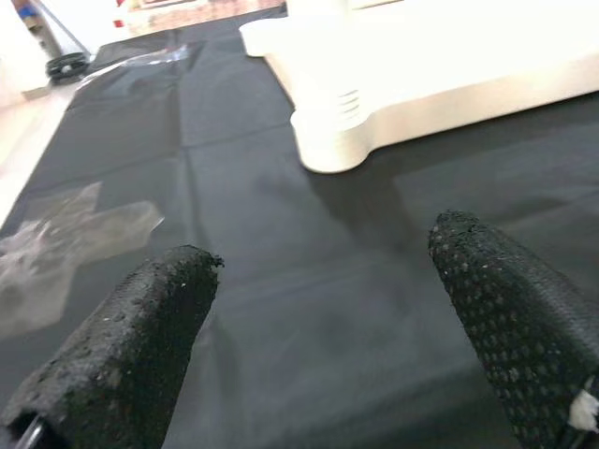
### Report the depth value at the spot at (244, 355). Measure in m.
0.181 m

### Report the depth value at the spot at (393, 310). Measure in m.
0.185 m

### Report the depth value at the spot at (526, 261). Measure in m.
0.072 m

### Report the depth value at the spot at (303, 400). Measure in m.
0.162 m

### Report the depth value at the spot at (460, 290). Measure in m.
0.086 m

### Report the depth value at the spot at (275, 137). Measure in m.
0.334 m

